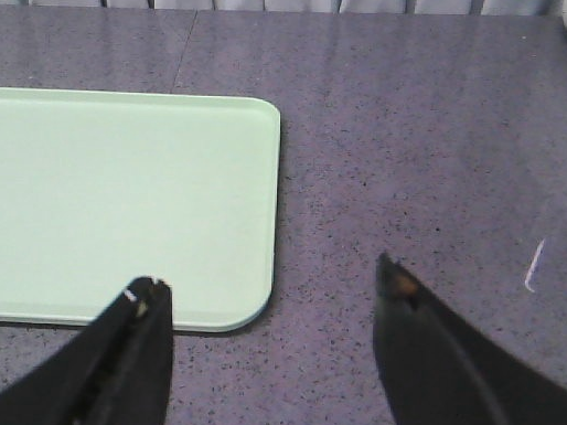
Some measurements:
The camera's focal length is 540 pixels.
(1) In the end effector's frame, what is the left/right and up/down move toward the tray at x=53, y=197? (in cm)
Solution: Left 16.8 cm / down 10.6 cm.
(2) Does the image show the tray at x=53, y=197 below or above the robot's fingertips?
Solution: Above.
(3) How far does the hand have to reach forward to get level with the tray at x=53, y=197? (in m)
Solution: 0.296 m.
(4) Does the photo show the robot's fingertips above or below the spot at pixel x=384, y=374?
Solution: Above.
